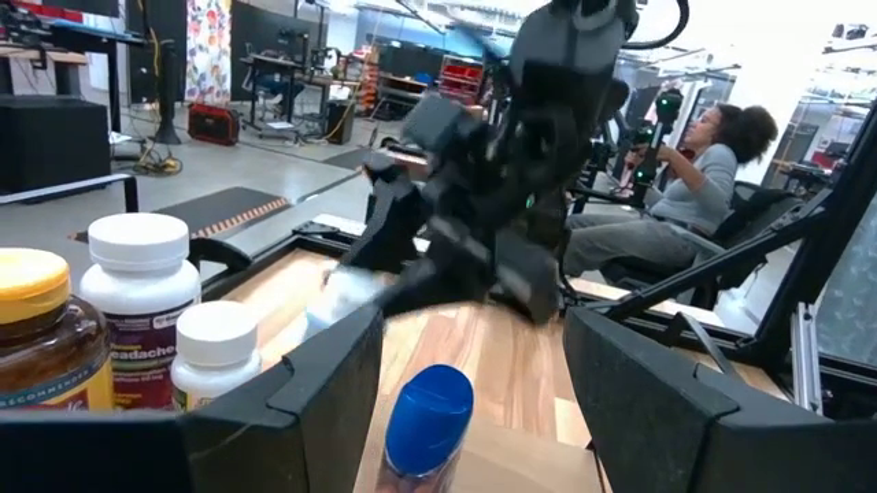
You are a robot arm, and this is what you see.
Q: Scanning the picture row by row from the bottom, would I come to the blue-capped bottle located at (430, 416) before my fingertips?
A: Yes.
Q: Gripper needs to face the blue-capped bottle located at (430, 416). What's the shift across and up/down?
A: Left by 1.6 cm; down by 9.9 cm.
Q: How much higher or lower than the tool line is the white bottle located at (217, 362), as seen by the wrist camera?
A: Down by 8.7 cm.
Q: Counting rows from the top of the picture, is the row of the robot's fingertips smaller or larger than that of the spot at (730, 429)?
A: Smaller.
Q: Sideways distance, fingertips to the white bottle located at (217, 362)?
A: Left by 13.6 cm.
